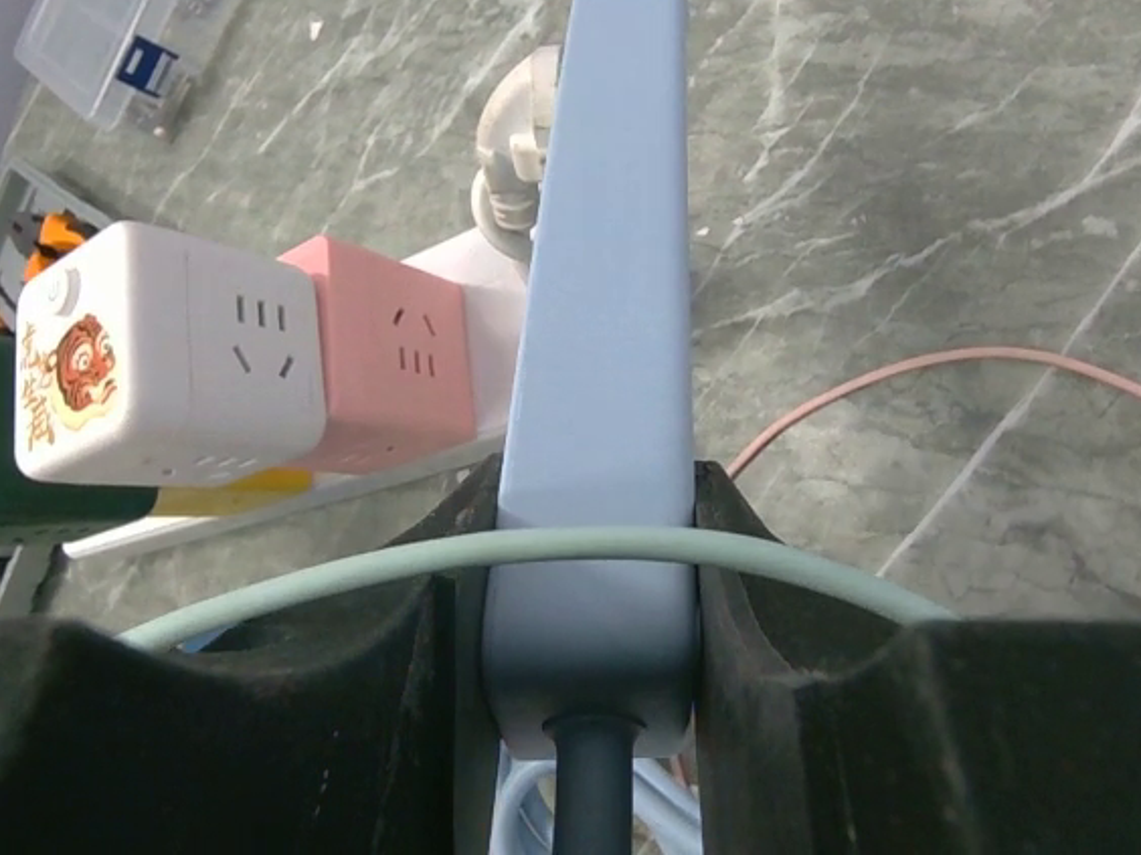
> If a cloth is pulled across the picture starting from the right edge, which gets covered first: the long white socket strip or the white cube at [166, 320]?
The long white socket strip
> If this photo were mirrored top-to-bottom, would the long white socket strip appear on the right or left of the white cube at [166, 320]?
Right
